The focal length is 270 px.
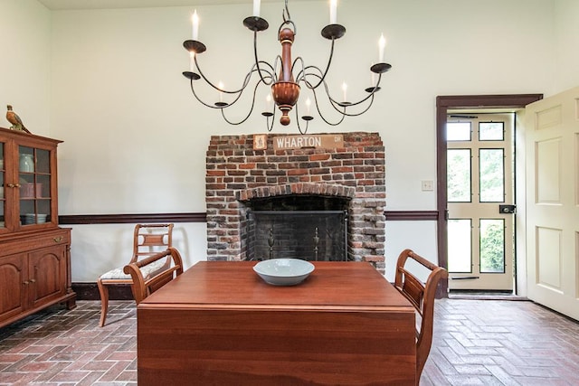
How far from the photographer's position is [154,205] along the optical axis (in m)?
2.74

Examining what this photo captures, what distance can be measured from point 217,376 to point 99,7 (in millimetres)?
3500

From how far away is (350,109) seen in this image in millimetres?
2664

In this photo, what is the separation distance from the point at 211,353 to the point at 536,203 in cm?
302

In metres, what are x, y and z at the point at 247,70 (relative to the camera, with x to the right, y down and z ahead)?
(-0.42, -1.22, 2.70)

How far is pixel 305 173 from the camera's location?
8.39 feet

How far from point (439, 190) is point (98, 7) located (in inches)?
152

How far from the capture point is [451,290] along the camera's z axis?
2873 mm

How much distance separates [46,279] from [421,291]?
2.85 m

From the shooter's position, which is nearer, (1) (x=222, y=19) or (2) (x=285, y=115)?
(2) (x=285, y=115)

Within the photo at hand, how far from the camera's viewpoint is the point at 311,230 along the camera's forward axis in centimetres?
290

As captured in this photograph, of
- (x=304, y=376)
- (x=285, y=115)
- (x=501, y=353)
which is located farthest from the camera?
(x=501, y=353)

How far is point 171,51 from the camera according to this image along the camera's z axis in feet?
8.95

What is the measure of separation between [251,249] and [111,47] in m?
2.53

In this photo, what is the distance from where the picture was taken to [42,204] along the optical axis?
92.9 inches

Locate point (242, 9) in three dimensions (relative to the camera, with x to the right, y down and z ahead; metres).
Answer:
(-0.47, -1.84, 2.70)

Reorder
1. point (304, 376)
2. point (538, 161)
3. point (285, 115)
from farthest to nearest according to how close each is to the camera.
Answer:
1. point (538, 161)
2. point (285, 115)
3. point (304, 376)

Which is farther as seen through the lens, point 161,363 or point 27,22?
point 27,22

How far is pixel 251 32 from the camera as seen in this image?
9.04 ft

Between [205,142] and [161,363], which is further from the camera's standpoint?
[205,142]

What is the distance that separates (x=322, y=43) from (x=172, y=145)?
1814 mm

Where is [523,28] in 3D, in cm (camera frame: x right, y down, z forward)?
(226, -159, 260)

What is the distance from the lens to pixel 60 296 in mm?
2387
